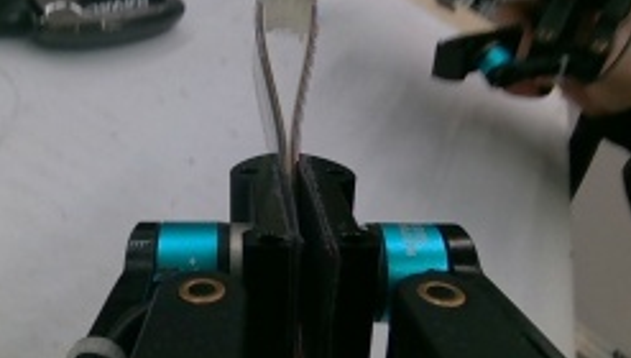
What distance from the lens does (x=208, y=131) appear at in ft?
0.880

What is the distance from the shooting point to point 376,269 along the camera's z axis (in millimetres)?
79

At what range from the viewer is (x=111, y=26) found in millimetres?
259

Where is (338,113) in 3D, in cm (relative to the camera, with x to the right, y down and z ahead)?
(1.2, -3.9, 33.7)

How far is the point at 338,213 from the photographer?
0.085 metres

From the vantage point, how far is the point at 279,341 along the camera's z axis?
0.080 metres

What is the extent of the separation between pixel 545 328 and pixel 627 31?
0.535 feet

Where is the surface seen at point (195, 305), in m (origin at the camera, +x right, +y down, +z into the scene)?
(-0.014, 0.015, 0.065)

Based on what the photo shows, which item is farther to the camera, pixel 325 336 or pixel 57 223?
pixel 57 223

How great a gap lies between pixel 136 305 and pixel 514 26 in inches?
11.17

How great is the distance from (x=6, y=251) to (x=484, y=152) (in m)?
0.308

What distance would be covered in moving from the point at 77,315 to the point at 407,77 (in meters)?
0.302

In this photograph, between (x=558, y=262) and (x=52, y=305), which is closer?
(x=52, y=305)

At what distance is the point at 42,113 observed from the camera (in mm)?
223

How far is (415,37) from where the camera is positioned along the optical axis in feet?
1.558

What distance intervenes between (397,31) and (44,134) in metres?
0.318

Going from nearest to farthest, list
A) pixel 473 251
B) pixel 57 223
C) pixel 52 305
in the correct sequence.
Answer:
pixel 473 251
pixel 52 305
pixel 57 223

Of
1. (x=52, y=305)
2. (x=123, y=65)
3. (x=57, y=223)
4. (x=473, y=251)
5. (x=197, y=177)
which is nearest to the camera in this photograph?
(x=473, y=251)

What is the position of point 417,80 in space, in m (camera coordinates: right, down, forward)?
(0.072, -0.072, 0.419)

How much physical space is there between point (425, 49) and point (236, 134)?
9.50 inches

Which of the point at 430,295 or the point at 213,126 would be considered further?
the point at 213,126

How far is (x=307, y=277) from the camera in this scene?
83 millimetres

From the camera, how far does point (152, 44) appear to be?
294mm
